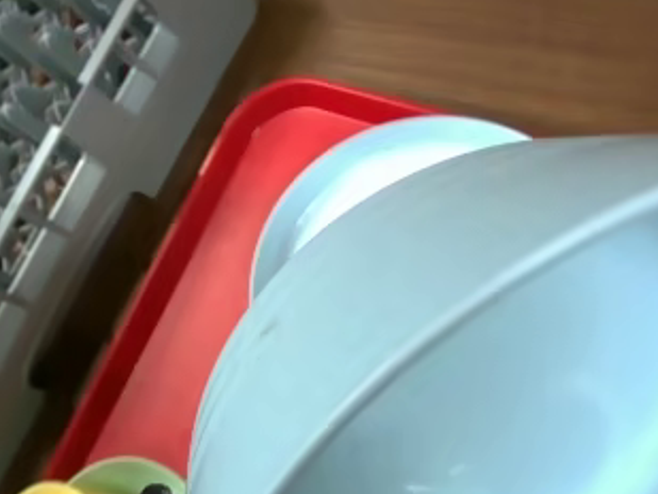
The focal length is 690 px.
Measure how far pixel x=128, y=252 and pixel x=443, y=473 are from each other. Answer in inches. 13.8 inches
Pixel x=343, y=92 and pixel x=443, y=473: which of them is farther from the lens? pixel x=343, y=92
I want to know how far pixel x=62, y=360 is from the camera. Answer in inches. 17.7 inches
Distance from camera to pixel x=541, y=416: does it exceed 10 inches? (yes/no) no
